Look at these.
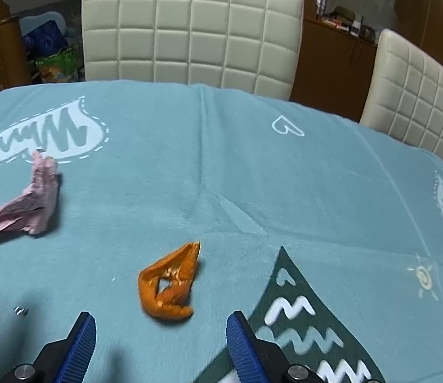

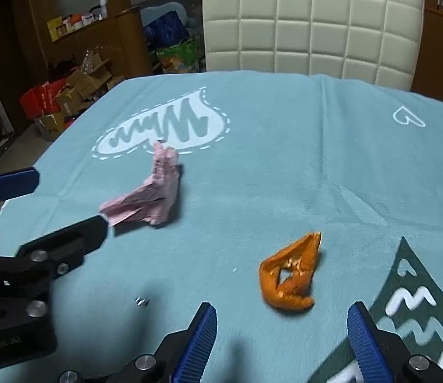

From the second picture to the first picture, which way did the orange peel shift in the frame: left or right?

Left.

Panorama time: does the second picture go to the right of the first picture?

No.

